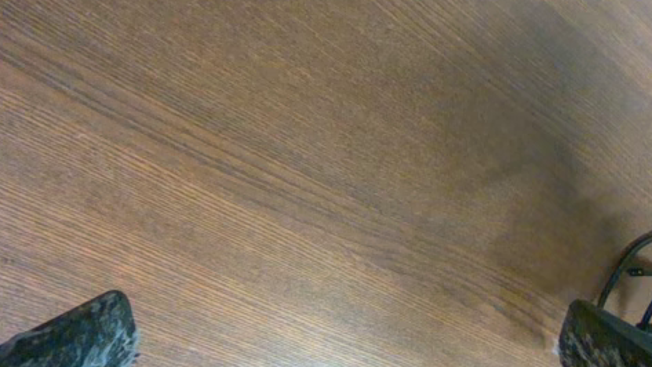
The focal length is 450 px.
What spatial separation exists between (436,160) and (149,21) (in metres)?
0.227

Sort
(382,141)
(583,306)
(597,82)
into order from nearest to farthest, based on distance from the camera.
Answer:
(583,306) < (382,141) < (597,82)

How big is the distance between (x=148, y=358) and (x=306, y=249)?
11.9 centimetres

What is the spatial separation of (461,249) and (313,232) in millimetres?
129

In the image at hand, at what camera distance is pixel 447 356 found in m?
0.365

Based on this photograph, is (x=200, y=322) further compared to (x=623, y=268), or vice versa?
(x=623, y=268)

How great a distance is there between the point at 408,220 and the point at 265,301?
0.123 metres

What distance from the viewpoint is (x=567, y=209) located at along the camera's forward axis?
15.84 inches

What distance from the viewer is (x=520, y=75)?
0.378 meters

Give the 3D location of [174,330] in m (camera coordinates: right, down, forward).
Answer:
(-0.096, 0.093, 0.295)

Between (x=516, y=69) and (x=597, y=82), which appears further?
(x=597, y=82)

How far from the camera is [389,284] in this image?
1.130 ft

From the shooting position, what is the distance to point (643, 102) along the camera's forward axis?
431 millimetres

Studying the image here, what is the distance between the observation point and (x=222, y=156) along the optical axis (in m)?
0.300

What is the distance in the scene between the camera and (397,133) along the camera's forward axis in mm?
341

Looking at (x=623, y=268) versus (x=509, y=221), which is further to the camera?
(x=623, y=268)

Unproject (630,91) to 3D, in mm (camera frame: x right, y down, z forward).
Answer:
(308, -92, 425)

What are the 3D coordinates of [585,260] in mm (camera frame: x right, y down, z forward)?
(247, 73, 412)

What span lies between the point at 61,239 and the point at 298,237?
0.470ft

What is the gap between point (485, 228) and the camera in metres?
0.372

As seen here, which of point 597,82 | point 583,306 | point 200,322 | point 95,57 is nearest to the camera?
point 583,306

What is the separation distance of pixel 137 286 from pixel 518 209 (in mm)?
304

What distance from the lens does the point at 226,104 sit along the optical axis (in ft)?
0.981
